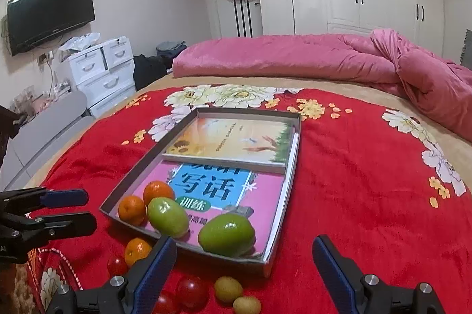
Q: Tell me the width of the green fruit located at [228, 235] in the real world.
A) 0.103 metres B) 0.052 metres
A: B
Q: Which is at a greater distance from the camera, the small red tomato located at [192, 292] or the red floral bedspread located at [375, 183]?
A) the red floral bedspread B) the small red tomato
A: A
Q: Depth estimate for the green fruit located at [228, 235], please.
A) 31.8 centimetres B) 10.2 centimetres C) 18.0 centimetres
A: C
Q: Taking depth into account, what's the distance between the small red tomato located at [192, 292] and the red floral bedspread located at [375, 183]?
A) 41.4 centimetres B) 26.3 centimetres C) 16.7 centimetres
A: B
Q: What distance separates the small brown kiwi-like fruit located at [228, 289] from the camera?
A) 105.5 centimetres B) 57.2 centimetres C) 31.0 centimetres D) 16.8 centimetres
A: D
